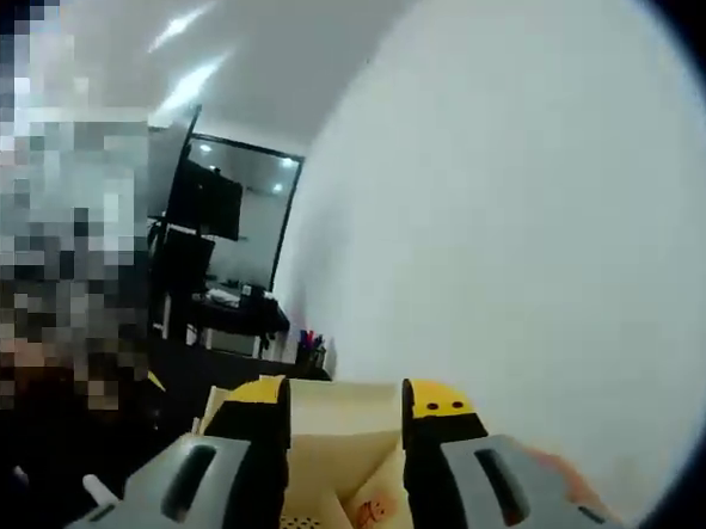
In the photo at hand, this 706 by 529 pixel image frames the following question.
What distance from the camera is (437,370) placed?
34.4 centimetres

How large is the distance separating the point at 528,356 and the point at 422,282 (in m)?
0.241

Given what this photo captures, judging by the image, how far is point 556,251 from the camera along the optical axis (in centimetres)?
21.0

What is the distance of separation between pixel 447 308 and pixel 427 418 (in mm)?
311

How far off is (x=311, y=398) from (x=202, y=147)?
296.7 cm

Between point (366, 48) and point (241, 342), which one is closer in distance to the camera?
point (366, 48)

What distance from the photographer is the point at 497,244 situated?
294 millimetres

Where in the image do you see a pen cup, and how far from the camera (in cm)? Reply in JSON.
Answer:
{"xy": [309, 354], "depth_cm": 68.6}

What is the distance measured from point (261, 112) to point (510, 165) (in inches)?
92.98

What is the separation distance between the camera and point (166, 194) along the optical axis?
55.8cm

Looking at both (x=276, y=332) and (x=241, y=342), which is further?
(x=241, y=342)

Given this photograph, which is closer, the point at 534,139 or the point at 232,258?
the point at 534,139

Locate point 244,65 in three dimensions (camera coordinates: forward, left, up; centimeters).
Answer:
(134.9, 81.8, 151.8)

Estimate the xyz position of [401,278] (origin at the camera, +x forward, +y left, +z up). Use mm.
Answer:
(500, -97, -29)

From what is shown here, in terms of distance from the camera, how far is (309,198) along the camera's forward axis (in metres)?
1.693

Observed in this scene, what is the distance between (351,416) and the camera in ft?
0.835

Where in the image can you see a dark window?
[215, 246]

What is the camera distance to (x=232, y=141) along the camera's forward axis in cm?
237.9

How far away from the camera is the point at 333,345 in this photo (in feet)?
2.467
